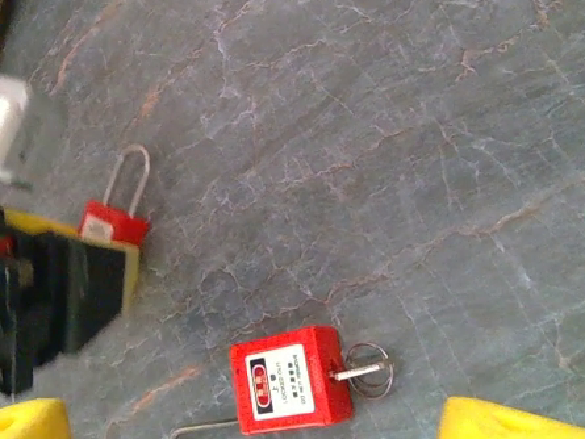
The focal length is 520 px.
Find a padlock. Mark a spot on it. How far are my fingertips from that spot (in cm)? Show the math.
Where the fingertips would meet: pixel (254, 422), depth ≈ 9.3 cm
Padlock: pixel (295, 381), depth ≈ 20.8 cm
Ahead = object depth - fingertip depth = 20.8 - 9.3 = 11.5 cm
Right of the fingertips ≈ 1.7 cm
Down from the fingertips ≈ 2.6 cm
Straight-line distance = √(ahead² + right² + down²) = √(11.5² + 1.7² + 2.6²) = 11.9 cm
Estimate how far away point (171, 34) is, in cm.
32.5
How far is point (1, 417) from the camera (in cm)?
8.2
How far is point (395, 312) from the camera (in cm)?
21.0
